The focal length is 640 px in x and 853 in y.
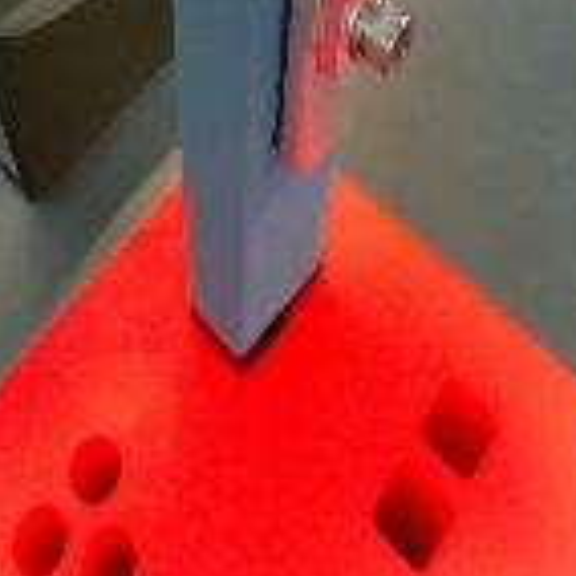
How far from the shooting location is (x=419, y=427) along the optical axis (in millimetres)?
193

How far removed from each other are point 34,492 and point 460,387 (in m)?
0.127

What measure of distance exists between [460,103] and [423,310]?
0.134 metres

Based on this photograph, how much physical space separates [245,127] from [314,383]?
0.078 metres

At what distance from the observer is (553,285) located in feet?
0.900

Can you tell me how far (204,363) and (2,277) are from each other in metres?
0.115

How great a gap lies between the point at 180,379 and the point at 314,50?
0.096 meters

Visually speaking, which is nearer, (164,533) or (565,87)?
(164,533)

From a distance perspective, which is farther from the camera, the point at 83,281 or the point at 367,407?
the point at 83,281

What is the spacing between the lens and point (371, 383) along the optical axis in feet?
0.646

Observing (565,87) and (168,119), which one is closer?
(168,119)

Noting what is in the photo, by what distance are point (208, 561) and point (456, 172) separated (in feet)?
0.601

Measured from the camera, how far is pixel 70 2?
244 millimetres

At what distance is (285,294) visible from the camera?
194 mm

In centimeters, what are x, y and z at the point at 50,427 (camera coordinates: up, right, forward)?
(-3.1, -7.0, 18.4)

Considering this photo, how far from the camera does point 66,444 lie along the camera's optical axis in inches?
7.20

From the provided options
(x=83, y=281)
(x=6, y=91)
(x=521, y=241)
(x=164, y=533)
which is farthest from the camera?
(x=521, y=241)

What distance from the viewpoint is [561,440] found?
0.194 meters

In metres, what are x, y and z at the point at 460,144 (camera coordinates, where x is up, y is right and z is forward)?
(0.051, 0.080, 0.302)

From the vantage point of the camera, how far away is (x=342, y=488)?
18.4 centimetres

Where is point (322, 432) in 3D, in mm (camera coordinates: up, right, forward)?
(-31, 10, 190)

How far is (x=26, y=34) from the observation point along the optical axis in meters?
0.229

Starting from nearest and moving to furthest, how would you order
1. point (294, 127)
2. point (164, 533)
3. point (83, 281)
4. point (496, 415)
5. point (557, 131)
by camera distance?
1. point (294, 127)
2. point (164, 533)
3. point (496, 415)
4. point (83, 281)
5. point (557, 131)
